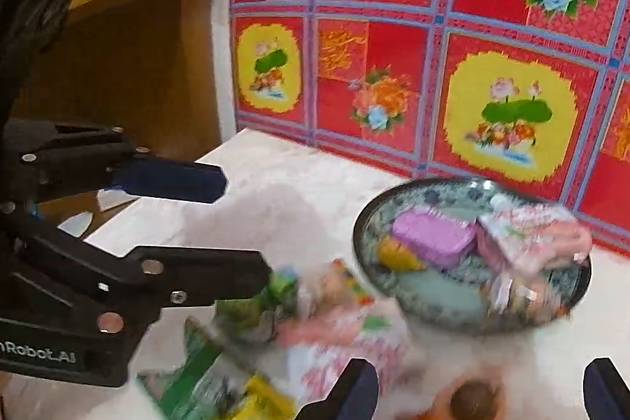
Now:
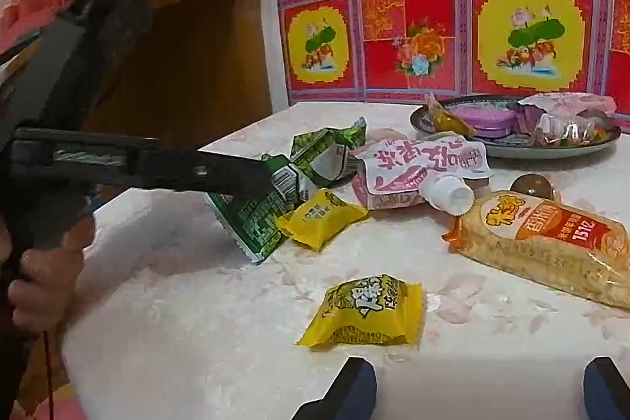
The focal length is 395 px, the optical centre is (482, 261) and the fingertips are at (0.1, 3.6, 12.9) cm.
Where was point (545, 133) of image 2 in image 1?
[502, 303]
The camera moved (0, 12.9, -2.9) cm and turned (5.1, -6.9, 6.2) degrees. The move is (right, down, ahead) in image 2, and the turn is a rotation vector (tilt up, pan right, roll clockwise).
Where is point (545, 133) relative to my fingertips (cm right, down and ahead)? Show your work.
Match in image 1: (502, 303)
Lens distortion: small
With the camera's turn undone = (502, 303) rotated by (-5.1, 6.9, -6.2) degrees = (557, 335)
Shift in y = 335 - 133 = 202 px
Pixels from centre = 335 - 261 = 74 px
Depth = (focal length * move down - pixels from centre * move ahead) / shift = (395 * 12.9 - 74 * (-2.9)) / 202 = (5095.5 - (-214.6)) / 202 = 5310.1 / 202 = 26.3 cm
Right of the camera ~ 4.4 cm
Down from the camera ~ -8.9 cm
From the fingertips = (right, down, depth) - fingertips = (4.4, -8.9, 26.3) - (0.1, 3.6, 12.9) = (4.3, -12.5, 13.4) cm
Between the fingers? no
